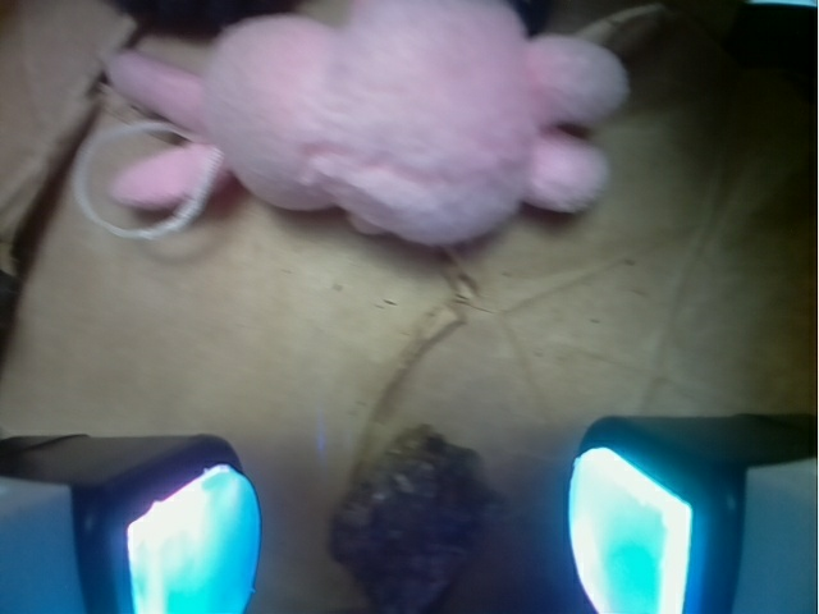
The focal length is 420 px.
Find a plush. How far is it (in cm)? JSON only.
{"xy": [419, 115], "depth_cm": 6.3}
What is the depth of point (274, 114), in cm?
7.1
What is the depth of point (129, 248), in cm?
10.5
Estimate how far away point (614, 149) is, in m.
0.096
